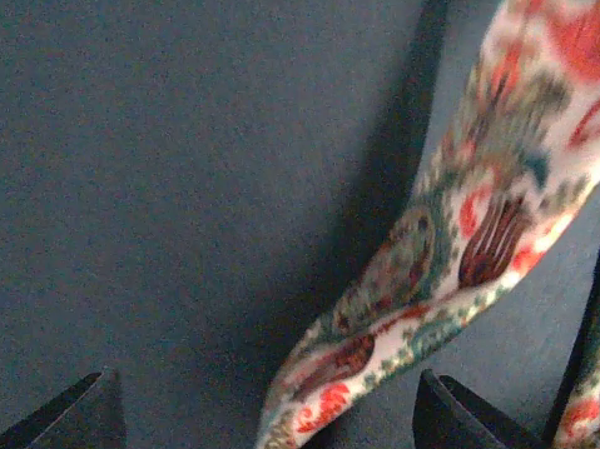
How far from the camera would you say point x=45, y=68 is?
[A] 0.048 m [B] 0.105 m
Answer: B
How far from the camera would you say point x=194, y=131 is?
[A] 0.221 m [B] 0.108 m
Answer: B
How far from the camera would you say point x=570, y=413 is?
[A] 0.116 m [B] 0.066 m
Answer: A
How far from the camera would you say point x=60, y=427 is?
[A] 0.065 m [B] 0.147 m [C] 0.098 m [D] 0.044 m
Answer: A
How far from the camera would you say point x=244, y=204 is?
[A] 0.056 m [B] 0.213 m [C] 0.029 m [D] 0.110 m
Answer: D
